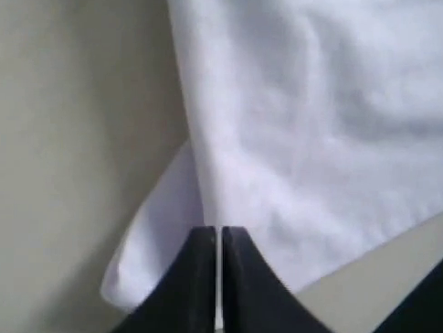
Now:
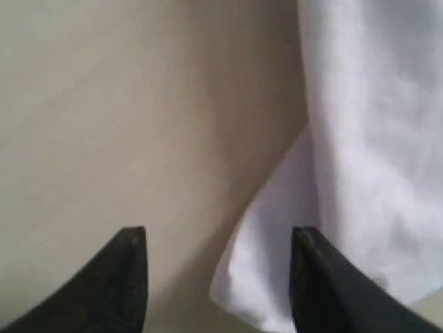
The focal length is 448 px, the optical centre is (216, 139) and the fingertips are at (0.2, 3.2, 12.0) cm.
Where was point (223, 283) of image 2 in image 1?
[114, 282]
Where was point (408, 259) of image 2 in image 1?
[288, 251]
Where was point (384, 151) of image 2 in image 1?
[260, 154]
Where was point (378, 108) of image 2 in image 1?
[250, 115]
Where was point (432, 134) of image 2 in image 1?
[303, 138]
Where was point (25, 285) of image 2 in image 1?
out of view
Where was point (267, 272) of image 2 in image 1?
[156, 268]
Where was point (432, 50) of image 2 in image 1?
[294, 63]
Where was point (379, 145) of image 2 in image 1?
[254, 149]
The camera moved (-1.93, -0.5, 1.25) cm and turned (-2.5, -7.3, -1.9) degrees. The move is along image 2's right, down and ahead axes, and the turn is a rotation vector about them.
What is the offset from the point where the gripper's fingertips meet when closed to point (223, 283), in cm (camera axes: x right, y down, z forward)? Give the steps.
Same point in image 1: (114, 282)
Lens distortion: small
Corrected for the turn = (114, 282) rotated by (2.5, 7.3, 1.9) degrees = (169, 256)
Parallax in x = 169 - 223 = -54 px
Pixels from centre = 169 - 216 = -47 px
Depth = (focal length * move right - pixels from centre * move ahead) / parallax = (448 * (-1.93) - (-47) * 1.25) / (-54) = (-864.64 - (-58.75)) / (-54) = -805.89 / (-54) = 14.9 cm
Right of the camera = (x - centre x) * depth / focal length = (223 - 216) * 14.9 / 448 = 0.2 cm
Down from the camera = (y - centre y) * depth / focal length = (283 - 139) * 14.9 / 448 = 4.8 cm
Offset = (right, down, depth) - fingertips = (0.2, 4.8, 14.9) - (0.2, 3.2, 12.0) = (0.0, 1.6, 2.9) cm
Between the fingers? no
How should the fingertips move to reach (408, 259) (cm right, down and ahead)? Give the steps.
Same point in image 1: (288, 251)
Lens distortion: small
Corrected for the turn = (288, 251) rotated by (2.5, 7.3, 1.9) degrees = (343, 237)
Parallax in x = 343 - 408 = -65 px
Pixels from centre = 343 - 216 = 127 px
Depth = (focal length * move right - pixels from centre * move ahead) / parallax = (448 * (-1.93) - 127 * 1.25) / (-65) = (-864.64 - 158.75) / (-65) = -1023.39 / (-65) = 15.7 cm
Right of the camera = (x - centre x) * depth / focal length = (408 - 216) * 15.7 / 448 = 6.7 cm
Down from the camera = (y - centre y) * depth / focal length = (259 - 139) * 15.7 / 448 = 4.2 cm
Offset = (right, down, depth) - fingertips = (6.7, 4.2, 15.7) - (0.2, 3.2, 12.0) = (6.5, 1.0, 3.7) cm
Between the fingers? no
